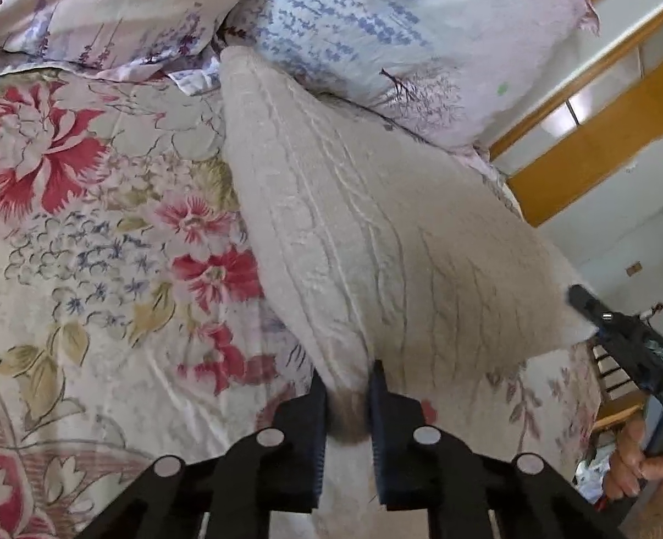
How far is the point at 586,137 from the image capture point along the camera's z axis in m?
1.19

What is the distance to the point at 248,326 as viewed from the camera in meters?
0.14

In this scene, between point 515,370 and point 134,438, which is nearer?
point 134,438

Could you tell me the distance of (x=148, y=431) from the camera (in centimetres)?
9.7

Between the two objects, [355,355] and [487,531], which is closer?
[487,531]

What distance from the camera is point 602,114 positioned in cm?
109.4

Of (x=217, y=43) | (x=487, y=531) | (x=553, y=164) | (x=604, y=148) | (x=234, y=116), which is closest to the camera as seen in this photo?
(x=487, y=531)

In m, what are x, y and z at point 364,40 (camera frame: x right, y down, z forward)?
(0.028, -0.212, 0.261)

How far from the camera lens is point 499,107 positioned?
37.7 centimetres

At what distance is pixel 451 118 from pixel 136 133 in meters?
0.35

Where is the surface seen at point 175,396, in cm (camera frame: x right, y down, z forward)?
(-5.9, 4.6, 11.0)

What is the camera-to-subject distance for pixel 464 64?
0.30 meters

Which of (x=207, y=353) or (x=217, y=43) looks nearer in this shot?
(x=207, y=353)

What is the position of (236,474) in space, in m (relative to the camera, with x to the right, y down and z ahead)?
(-0.022, 0.045, 0.063)

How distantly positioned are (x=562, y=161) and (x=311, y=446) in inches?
69.66

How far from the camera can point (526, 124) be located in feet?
2.15

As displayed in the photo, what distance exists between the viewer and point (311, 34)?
0.24 meters

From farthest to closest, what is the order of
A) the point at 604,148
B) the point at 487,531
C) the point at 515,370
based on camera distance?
the point at 604,148
the point at 515,370
the point at 487,531

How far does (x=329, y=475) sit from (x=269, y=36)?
0.31 metres

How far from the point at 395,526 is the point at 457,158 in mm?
475

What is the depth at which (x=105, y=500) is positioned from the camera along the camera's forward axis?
0.07 m

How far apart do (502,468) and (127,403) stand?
0.12 meters

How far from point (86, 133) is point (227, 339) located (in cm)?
14.1
